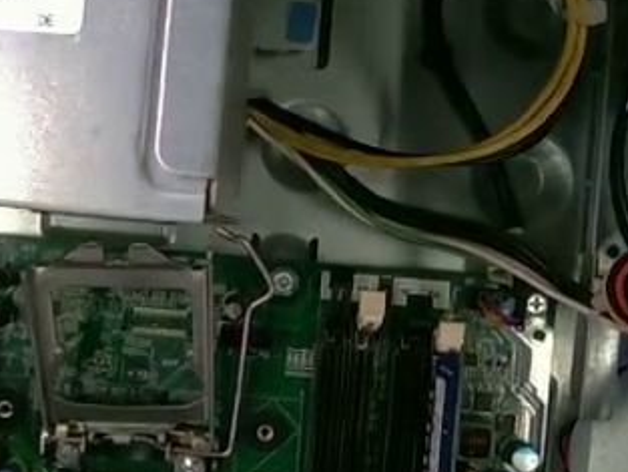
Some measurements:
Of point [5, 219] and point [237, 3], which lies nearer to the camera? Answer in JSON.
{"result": "point [237, 3]"}

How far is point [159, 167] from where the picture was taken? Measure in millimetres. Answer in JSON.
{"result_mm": 86}

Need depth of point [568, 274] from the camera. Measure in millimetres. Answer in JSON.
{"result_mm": 244}

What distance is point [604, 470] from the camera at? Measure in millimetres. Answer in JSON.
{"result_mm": 248}

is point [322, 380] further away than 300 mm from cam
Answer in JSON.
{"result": false}

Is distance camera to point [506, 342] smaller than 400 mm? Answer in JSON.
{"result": true}

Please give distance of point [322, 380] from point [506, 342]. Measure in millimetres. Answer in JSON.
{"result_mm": 55}

